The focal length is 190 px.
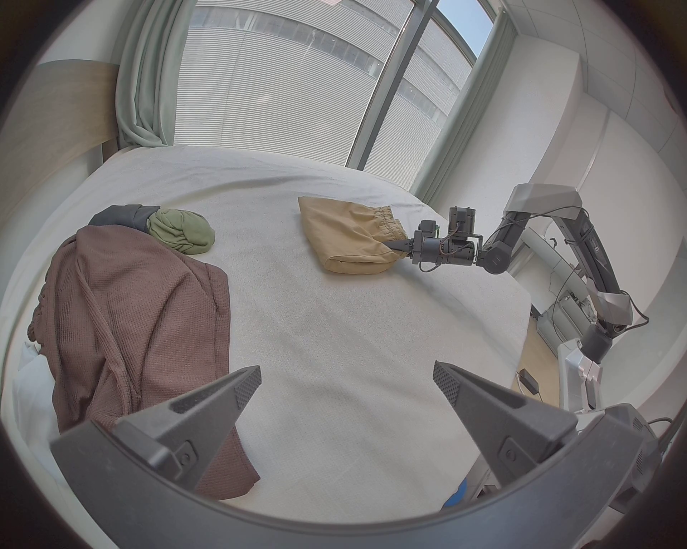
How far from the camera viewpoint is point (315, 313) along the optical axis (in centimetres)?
27.1

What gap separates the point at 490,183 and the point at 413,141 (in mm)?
903

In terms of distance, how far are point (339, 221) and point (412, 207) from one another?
0.759 m

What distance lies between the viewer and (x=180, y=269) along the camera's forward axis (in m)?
0.197

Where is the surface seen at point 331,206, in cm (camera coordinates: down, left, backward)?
(-17.2, 2.9, -44.8)

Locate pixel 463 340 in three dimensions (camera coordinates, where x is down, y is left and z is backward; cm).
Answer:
(13.8, -24.9, -33.2)

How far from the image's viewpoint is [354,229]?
15.50 inches

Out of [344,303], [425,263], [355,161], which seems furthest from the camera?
[355,161]

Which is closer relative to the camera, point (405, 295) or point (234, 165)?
point (405, 295)

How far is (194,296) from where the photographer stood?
0.190m

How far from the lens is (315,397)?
0.606 ft

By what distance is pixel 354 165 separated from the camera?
1.356 m

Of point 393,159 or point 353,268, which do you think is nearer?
point 353,268

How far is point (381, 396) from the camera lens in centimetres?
20.8

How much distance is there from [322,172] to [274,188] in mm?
476

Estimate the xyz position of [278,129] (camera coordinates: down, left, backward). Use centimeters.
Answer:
(-94.9, 42.6, -97.8)

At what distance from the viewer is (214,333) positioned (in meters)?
0.187

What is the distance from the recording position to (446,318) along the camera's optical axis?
36.8 cm

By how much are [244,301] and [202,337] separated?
0.263 ft

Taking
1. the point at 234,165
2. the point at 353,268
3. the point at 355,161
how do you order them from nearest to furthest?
the point at 353,268 < the point at 234,165 < the point at 355,161

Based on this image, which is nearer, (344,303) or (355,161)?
(344,303)

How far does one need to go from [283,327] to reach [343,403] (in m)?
0.122

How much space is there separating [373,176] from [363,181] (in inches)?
13.74
